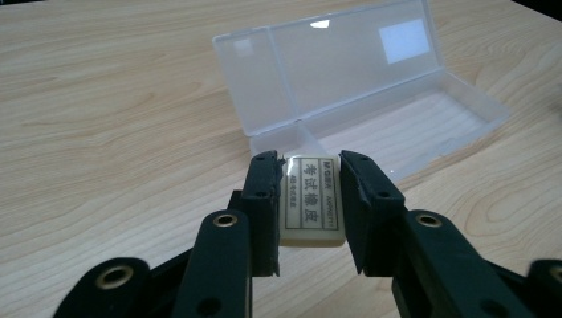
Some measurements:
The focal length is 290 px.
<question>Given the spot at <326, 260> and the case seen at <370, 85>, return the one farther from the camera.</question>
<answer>the case seen at <370, 85></answer>
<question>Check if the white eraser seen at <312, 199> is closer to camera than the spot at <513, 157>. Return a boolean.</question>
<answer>true</answer>
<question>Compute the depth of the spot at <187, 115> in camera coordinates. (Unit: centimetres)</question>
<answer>24.3 centimetres</answer>
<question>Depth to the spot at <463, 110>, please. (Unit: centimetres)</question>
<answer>26.9 centimetres</answer>
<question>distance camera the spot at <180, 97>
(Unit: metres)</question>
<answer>0.257 metres</answer>
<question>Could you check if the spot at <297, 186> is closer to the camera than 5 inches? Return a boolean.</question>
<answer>true</answer>
